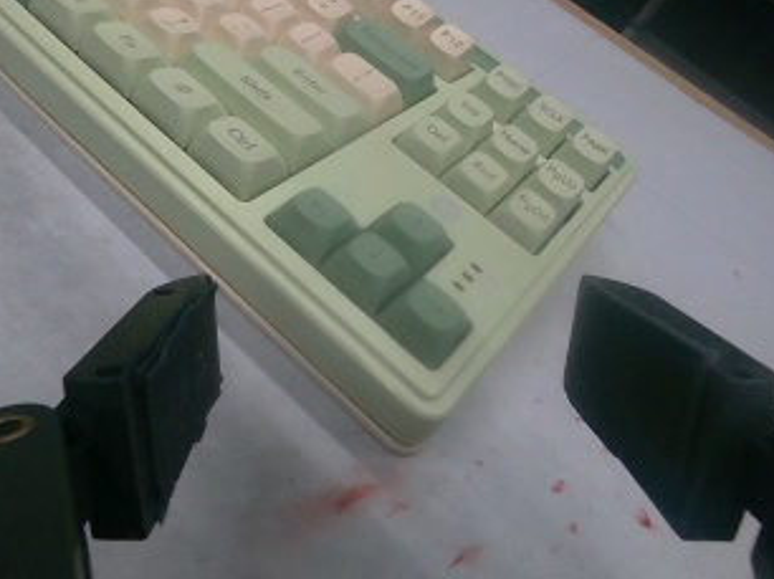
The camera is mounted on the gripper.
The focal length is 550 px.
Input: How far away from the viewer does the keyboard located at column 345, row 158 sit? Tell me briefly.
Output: It's roughly 16.4 centimetres from the lens.
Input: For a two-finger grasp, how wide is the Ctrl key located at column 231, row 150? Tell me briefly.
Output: 2.2 centimetres, roughly.
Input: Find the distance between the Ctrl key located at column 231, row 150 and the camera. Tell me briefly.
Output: 14.3 centimetres or so.
